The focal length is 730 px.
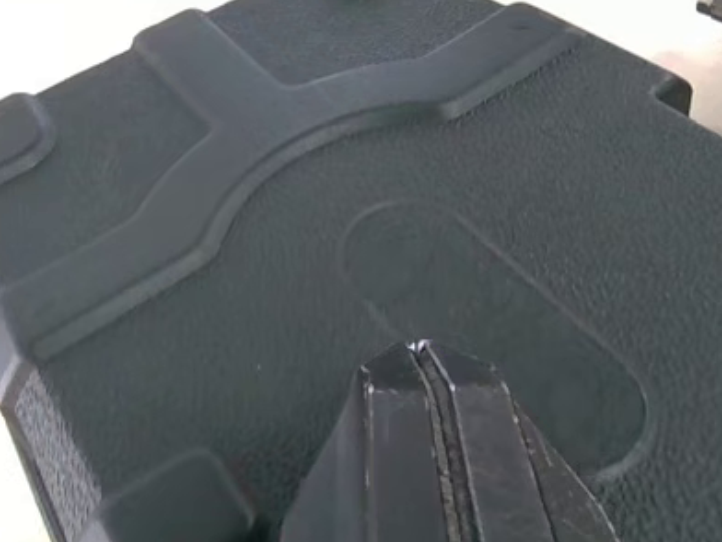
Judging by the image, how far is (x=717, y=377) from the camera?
0.103 metres

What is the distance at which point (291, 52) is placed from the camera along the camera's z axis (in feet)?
0.565

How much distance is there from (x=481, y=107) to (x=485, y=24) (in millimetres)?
28

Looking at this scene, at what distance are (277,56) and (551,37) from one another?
0.061 m

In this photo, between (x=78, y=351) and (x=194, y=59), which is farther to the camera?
(x=194, y=59)

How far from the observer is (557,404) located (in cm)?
10.3

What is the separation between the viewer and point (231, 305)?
123mm

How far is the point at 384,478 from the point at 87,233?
3.78 inches

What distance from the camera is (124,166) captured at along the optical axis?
150 mm

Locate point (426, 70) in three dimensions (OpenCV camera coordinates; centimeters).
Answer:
(1.4, -4.2, 15.7)

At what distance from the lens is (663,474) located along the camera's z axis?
0.095 m

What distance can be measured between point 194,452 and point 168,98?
0.091m

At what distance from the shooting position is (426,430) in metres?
0.070

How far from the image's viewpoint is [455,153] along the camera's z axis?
0.142 meters

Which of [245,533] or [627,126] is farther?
[627,126]

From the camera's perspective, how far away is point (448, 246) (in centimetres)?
12.7

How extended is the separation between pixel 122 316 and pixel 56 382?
0.050ft

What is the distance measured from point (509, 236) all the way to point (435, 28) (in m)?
0.069

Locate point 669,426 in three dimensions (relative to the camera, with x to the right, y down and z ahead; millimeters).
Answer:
(43, 22, 99)

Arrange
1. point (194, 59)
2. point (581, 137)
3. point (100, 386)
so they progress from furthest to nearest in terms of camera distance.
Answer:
1. point (194, 59)
2. point (581, 137)
3. point (100, 386)

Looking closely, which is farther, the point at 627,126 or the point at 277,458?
the point at 627,126

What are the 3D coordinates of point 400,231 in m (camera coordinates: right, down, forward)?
(0.007, -0.007, 0.130)

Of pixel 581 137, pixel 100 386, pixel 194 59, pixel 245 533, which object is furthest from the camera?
pixel 194 59
